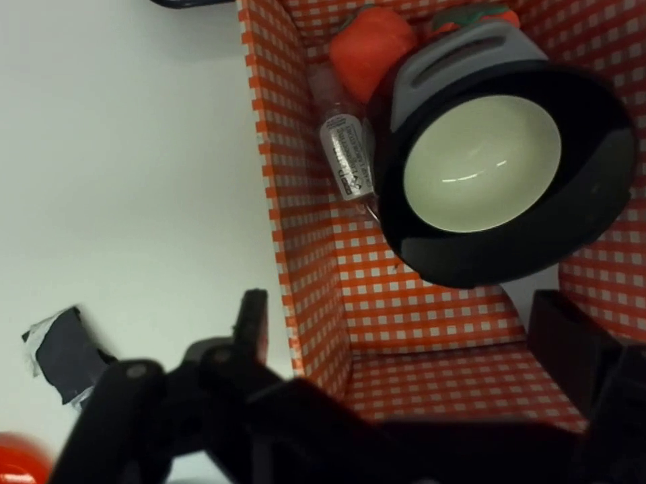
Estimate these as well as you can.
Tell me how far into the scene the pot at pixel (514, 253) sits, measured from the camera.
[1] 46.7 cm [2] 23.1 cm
[2]
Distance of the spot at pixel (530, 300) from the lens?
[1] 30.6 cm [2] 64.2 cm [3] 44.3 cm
[1]
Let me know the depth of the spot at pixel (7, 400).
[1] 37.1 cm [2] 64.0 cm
[1]
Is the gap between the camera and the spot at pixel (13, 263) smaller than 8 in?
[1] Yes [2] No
[2]
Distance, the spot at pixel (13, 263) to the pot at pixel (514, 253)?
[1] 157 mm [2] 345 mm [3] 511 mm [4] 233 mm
[2]
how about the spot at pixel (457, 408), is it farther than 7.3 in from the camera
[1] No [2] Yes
[2]
